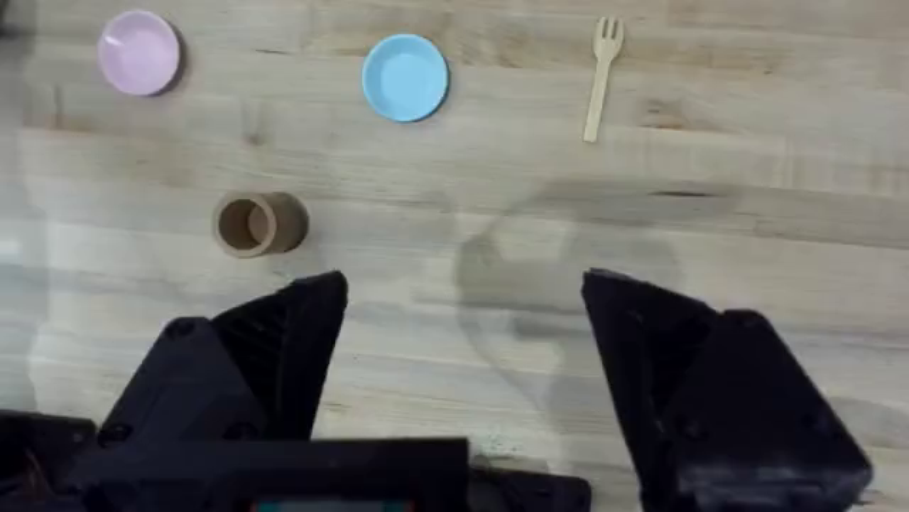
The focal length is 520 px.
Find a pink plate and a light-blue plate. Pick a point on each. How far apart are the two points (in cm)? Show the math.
Pink plate: pixel (137, 43), depth ≈ 49.6 cm
Light-blue plate: pixel (405, 68), depth ≈ 48.1 cm
Difference in the image plane ≈ 26.0 cm
Depth difference = 49.6 − 48.1 = 1.5 cm
Distance = √(difference in the image plane² + depth difference²) = √(26.0² + 1.5²) = 26.0 cm
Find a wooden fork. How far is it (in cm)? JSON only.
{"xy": [611, 27], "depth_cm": 47.0}
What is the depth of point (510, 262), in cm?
49.0
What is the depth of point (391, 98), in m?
0.48
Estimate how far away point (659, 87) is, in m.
0.47
